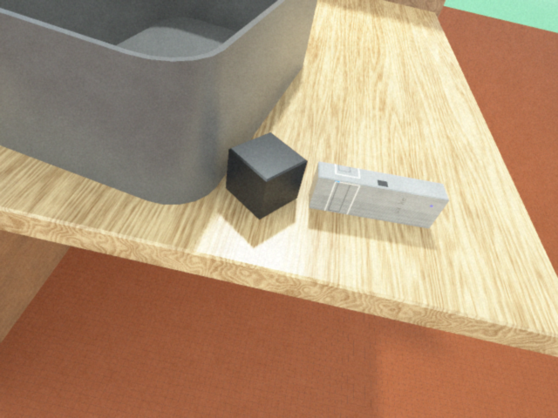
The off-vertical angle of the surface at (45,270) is 0°.
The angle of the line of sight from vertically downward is 44°.
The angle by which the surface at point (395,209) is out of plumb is 0°.
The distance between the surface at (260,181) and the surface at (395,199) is 116 millimetres.
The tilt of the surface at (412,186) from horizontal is 0°.
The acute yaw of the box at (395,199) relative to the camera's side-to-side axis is 4°.
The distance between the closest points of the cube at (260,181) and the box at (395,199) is 10 millimetres.
